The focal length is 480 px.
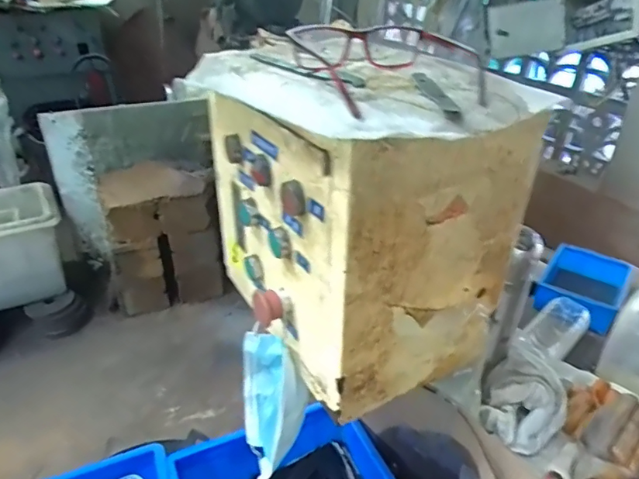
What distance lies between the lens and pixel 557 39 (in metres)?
2.282

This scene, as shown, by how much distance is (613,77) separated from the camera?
2324 millimetres

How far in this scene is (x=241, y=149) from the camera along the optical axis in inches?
19.24

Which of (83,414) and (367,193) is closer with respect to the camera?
(367,193)

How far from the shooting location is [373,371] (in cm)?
44.6

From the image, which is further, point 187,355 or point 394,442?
point 187,355

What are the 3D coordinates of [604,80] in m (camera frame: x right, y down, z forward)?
(1.395, -0.780, 2.362)

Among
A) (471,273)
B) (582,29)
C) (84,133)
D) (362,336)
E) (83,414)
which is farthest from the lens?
(582,29)

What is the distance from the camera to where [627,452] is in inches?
21.25

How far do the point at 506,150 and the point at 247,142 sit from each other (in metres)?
0.239

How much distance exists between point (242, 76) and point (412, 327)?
27.6 centimetres

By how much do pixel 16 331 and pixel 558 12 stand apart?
2736mm

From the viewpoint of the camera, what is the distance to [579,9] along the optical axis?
7.512 feet

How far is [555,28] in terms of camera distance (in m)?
2.261

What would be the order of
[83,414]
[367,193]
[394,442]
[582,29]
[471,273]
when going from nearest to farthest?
[367,193]
[471,273]
[394,442]
[83,414]
[582,29]

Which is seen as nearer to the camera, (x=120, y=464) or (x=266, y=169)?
(x=266, y=169)

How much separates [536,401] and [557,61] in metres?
2.462

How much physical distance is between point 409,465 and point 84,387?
1441 mm

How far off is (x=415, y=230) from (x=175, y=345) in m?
1.707

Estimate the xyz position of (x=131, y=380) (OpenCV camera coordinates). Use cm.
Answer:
(-69.3, 51.9, 177.9)

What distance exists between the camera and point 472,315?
495mm

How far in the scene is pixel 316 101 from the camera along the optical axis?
36.0cm

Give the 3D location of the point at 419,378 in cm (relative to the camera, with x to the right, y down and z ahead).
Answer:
(10.1, 14.2, 49.1)
